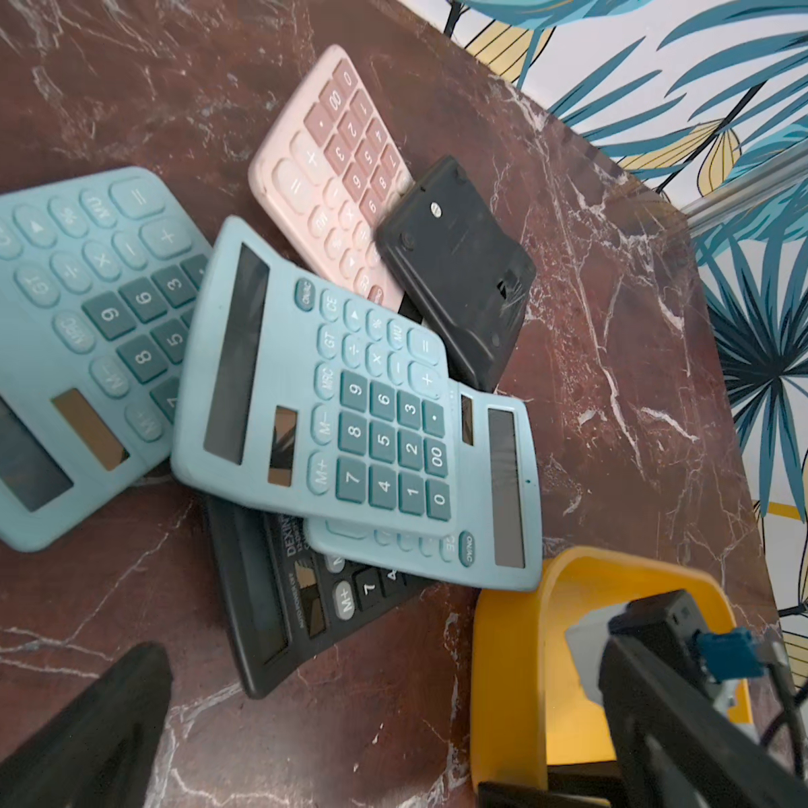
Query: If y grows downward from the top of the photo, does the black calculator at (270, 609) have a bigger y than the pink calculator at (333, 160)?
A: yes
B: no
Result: A
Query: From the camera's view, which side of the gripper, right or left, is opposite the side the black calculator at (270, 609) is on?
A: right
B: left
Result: A
